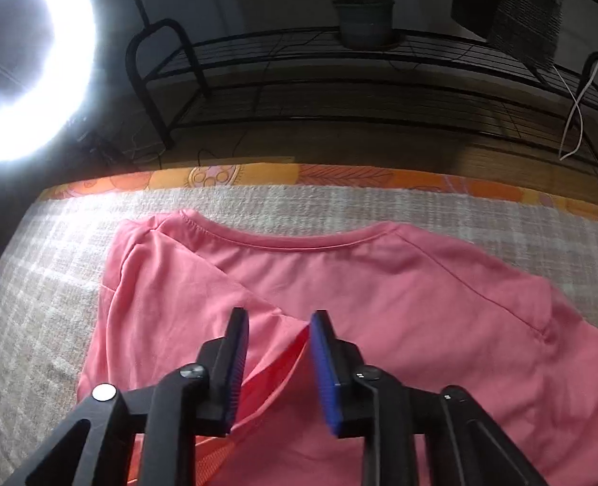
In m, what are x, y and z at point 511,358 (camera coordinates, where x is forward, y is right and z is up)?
(0.121, 0.117, -0.062)

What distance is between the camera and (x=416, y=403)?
2.76 inches

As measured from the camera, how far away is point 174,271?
0.18 meters

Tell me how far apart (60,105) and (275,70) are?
897 mm

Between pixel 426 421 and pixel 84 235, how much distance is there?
0.972 feet

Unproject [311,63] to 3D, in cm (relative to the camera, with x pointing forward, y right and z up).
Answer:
(92.8, 5.8, 65.1)

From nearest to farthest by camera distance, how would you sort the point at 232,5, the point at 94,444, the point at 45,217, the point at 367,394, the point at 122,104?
the point at 94,444 → the point at 367,394 → the point at 45,217 → the point at 232,5 → the point at 122,104

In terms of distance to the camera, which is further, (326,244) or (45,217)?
(45,217)

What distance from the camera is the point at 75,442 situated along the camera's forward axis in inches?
1.74

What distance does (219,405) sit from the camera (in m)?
0.07

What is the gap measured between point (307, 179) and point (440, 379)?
15.8 cm

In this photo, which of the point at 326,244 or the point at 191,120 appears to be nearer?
the point at 326,244

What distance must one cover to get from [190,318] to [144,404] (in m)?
0.10

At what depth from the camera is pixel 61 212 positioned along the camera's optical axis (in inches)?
10.51

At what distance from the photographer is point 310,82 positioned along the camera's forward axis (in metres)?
0.85

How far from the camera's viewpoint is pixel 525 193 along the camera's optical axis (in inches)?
6.90

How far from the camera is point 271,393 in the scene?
12.8 centimetres

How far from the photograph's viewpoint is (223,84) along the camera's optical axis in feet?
3.10

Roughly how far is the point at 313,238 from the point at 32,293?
0.29 m

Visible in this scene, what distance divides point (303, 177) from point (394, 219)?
7.4 centimetres

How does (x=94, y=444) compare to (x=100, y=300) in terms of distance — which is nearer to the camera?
(x=94, y=444)

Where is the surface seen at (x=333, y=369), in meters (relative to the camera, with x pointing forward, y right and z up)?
(0.083, 0.011, -0.038)

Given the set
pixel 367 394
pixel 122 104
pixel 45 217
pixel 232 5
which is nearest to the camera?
pixel 367 394
